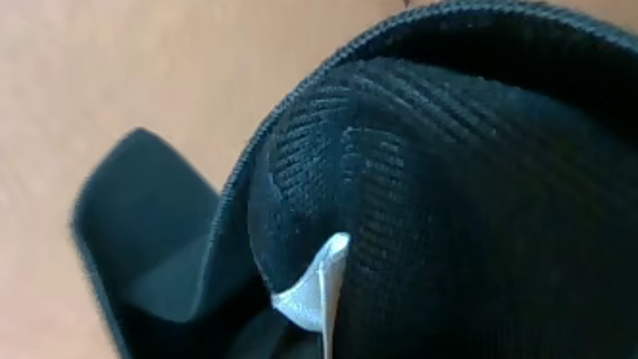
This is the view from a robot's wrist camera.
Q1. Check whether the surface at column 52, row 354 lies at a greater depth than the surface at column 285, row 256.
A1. Yes.

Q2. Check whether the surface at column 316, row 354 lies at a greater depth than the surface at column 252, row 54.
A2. No.

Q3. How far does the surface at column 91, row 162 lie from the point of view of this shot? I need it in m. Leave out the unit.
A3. 0.338

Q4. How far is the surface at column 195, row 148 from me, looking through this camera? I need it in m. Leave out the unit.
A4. 0.385

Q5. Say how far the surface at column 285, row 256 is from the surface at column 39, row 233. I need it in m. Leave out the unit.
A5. 0.272

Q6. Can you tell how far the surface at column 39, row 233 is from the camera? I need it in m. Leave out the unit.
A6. 0.338

